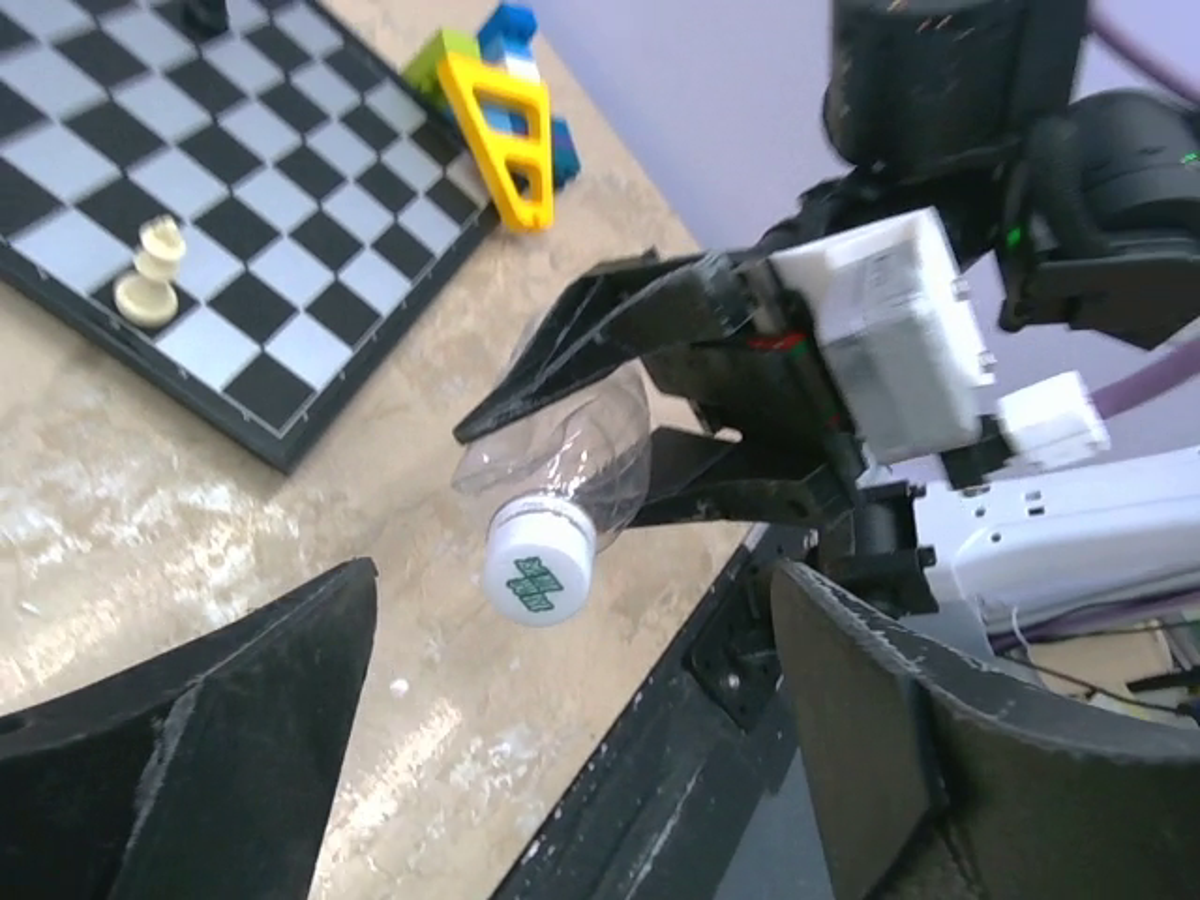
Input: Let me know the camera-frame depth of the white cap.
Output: 192 mm, roughly.
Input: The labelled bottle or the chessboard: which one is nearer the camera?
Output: The labelled bottle is closer.
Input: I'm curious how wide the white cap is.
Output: It measures about 28 mm.
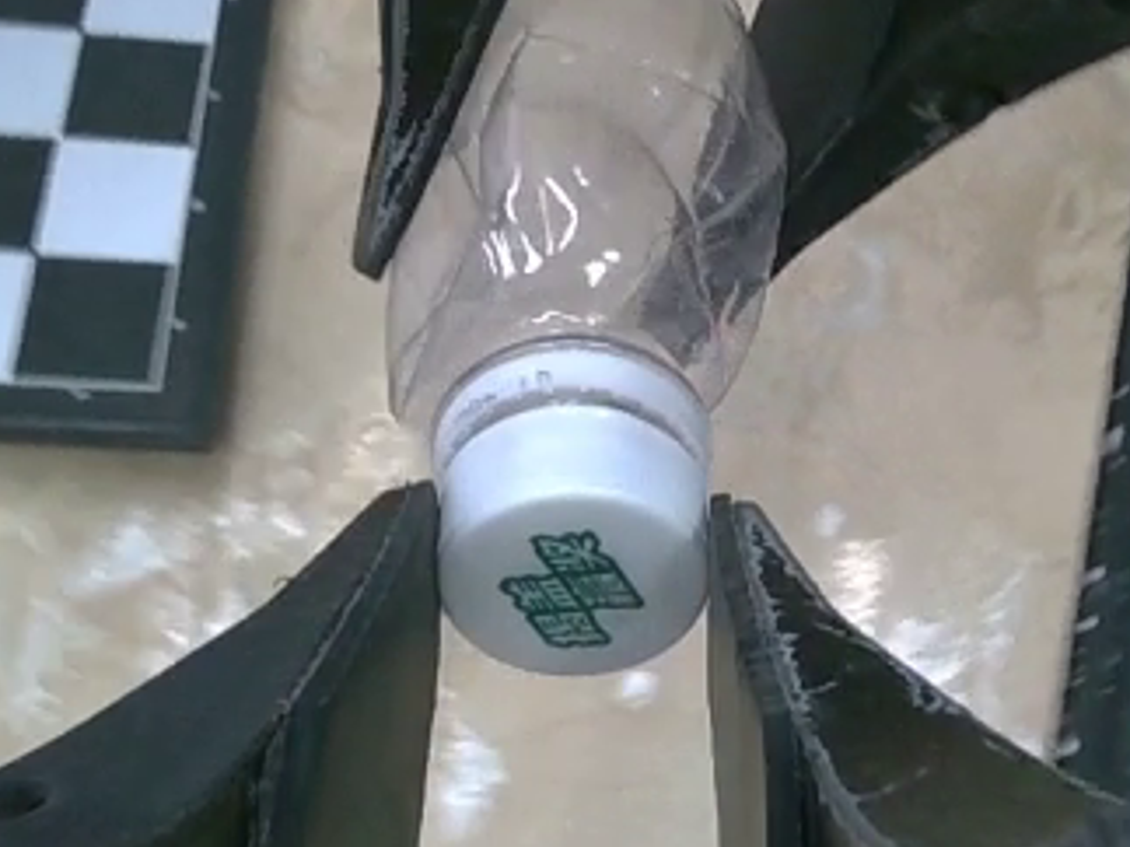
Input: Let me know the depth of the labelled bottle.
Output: 160 mm, roughly.
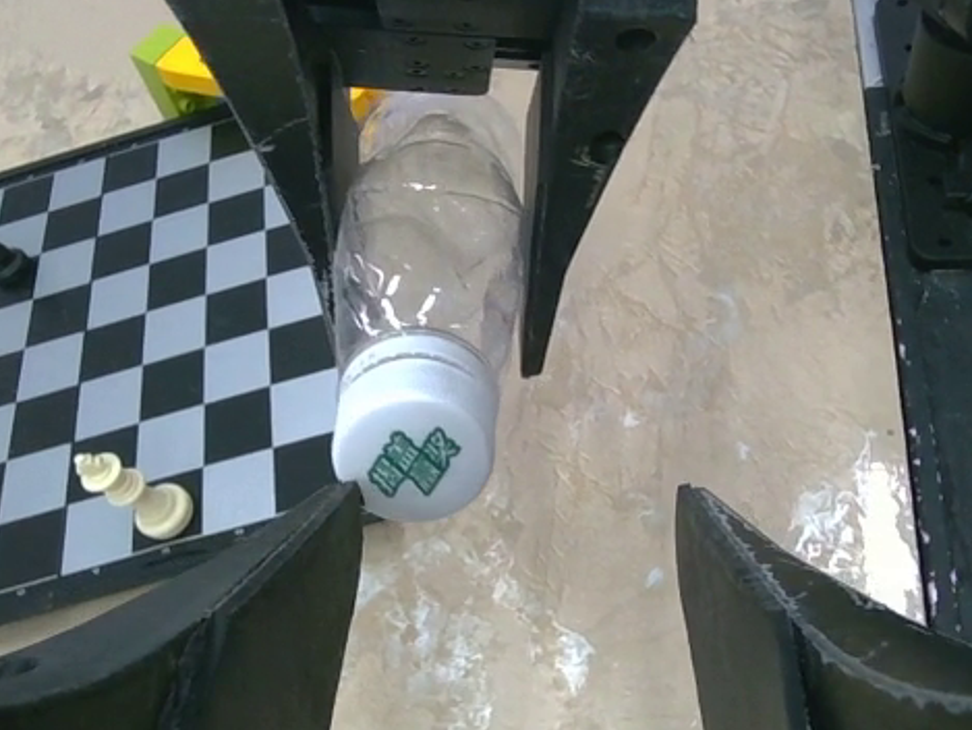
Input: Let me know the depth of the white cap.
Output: 141 mm, roughly.
